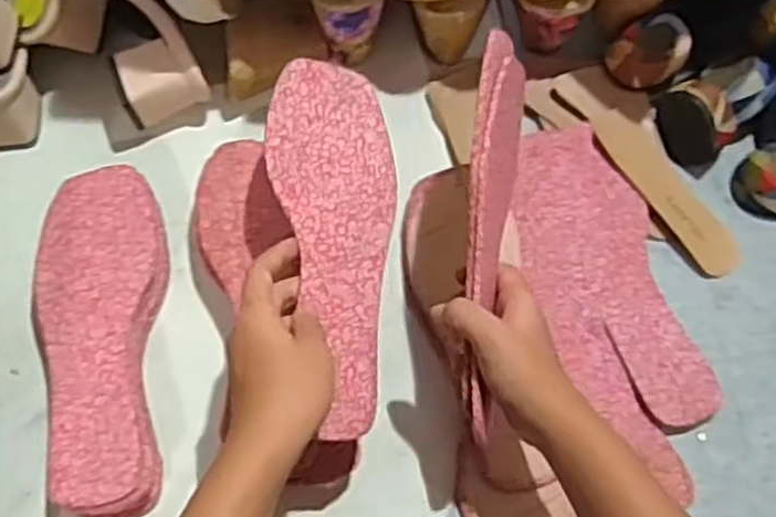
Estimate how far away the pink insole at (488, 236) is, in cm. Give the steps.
Edge pixels: (507, 35), (469, 416)
Real span: about 23.8 cm
Span in the image = sqrt((507 - 469)^2 + (416 - 35)^2) = 383 px
Focal length: about 840 px
Depth = focal length * real span / span in the image = 840 * 23.8 / 383 = 52.2 cm
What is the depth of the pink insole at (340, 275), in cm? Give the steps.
Edge pixels: (292, 62), (366, 435)
Real span: about 23.9 cm
Span in the image = sqrt((366 - 292)^2 + (435 - 62)^2) = 380 px
Depth = focal length * real span / span in the image = 840 * 23.9 / 380 = 52.8 cm
